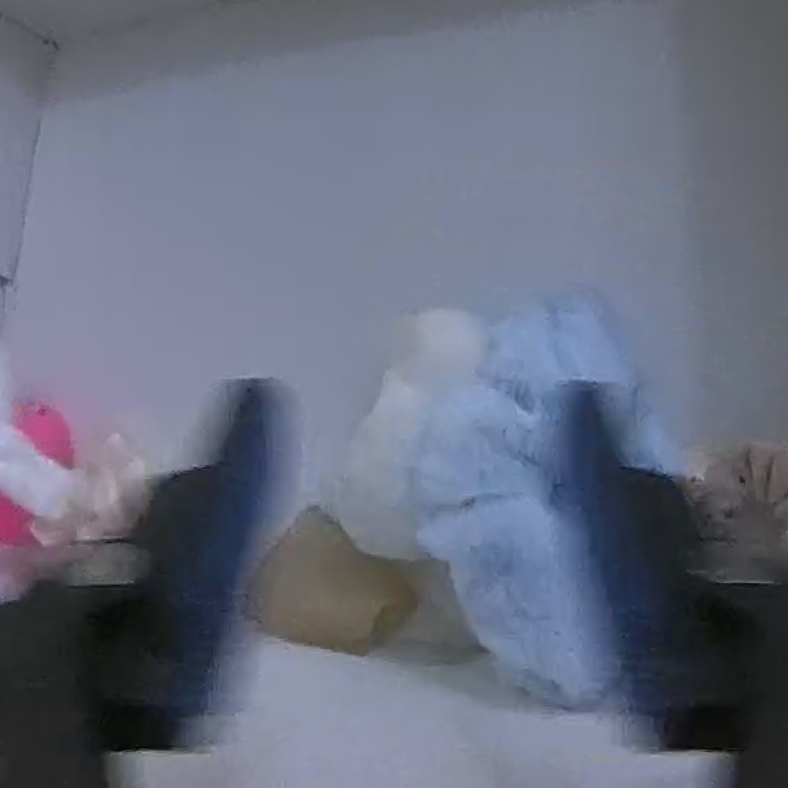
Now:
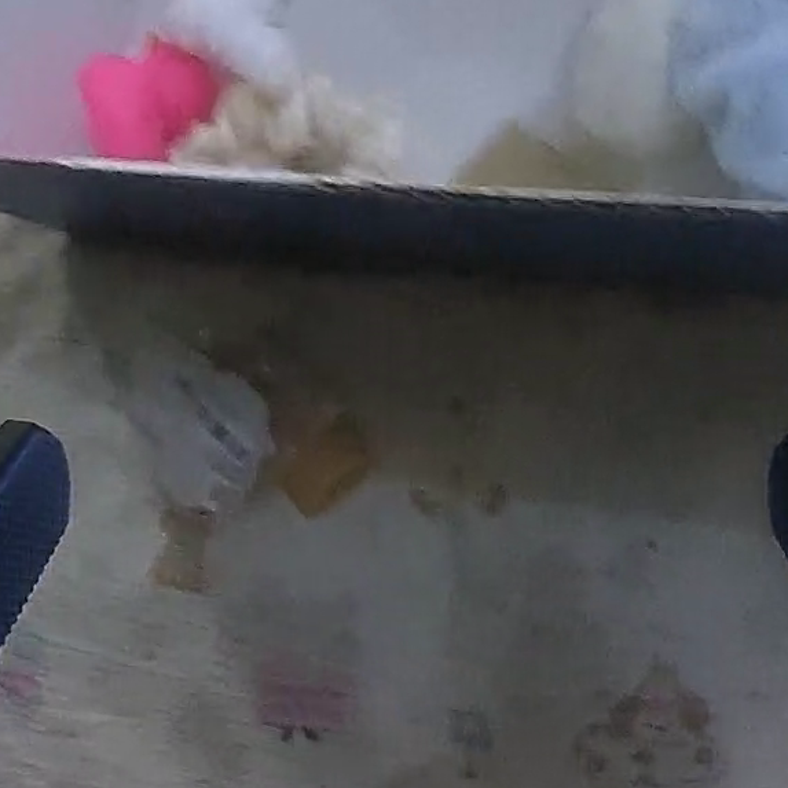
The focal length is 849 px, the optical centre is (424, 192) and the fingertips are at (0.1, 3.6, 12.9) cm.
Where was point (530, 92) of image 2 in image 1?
[328, 472]
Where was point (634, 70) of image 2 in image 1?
[380, 511]
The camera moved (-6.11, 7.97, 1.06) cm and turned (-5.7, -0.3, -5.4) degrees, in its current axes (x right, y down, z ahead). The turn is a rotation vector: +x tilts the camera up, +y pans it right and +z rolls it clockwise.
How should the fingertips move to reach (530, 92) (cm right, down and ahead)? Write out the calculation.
In image 1: (328, 472)
Lens distortion: small
With the camera's turn undone = (328, 472) rotated by (5.7, 0.3, 5.4) degrees = (314, 371)
Disparity in y = 371 - 92 = 279 px
Pixels from centre = 371 - 192 = 179 px
Depth = (focal length * move down - pixels from centre * move ahead) / disparity = (849 * 7.97 - 179 * 1.06) / 279 = (6766.53 - 189.74) / 279 = 6576.79 / 279 = 23.6 cm
Right of the camera = (x - centre x) * depth / focal length = (530 - 424) * 23.6 / 849 = 2.9 cm
Down from the camera = (y - centre y) * depth / focal length = (92 - 192) * 23.6 / 849 = -2.8 cm
From the fingertips = (right, down, depth) - fingertips = (2.9, -2.8, 23.6) - (0.1, 3.6, 12.9) = (2.8, -6.4, 10.7) cm
Is that point where the fingertips would close? no
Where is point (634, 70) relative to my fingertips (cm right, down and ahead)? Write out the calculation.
In image 1: (380, 511)
Lens distortion: noticeable, but triangulation still works here
With the camera's turn undone = (380, 511) rotated by (5.7, 0.3, 5.4) degrees = (361, 413)
Disparity in y = 413 - 70 = 343 px
Pixels from centre = 413 - 192 = 221 px
Depth = (focal length * move down - pixels from centre * move ahead) / disparity = (849 * 7.97 - 221 * 1.06) / 343 = (6766.53 - 234.26) / 343 = 6532.27 / 343 = 19.0 cm
Right of the camera ≈ 4.9 cm
Down from the camera ≈ -2.8 cm
From the fingertips = (right, down, depth) - fingertips = (4.9, -2.8, 19.0) - (0.1, 3.6, 12.9) = (4.8, -6.4, 6.1) cm
Is that point where the fingertips would close? no
